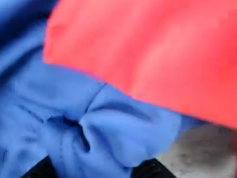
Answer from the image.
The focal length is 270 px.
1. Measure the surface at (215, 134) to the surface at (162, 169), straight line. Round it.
4 centimetres
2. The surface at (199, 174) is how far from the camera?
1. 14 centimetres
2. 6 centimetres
1. 14 centimetres
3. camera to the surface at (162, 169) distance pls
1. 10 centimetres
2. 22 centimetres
1. 10 centimetres
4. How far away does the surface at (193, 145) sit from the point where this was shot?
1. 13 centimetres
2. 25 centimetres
1. 13 centimetres
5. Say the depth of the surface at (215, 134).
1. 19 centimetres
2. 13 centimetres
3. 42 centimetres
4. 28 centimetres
2. 13 centimetres
